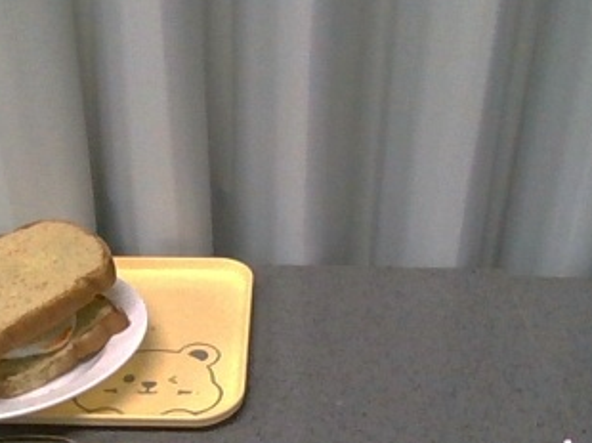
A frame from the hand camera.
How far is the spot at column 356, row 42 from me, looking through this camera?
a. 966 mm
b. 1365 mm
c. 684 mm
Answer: c
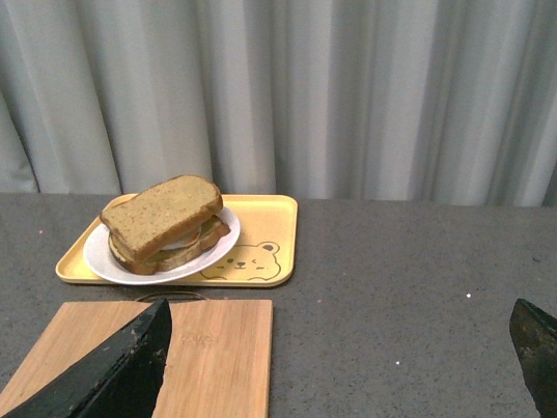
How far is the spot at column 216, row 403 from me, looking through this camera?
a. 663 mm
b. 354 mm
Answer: b
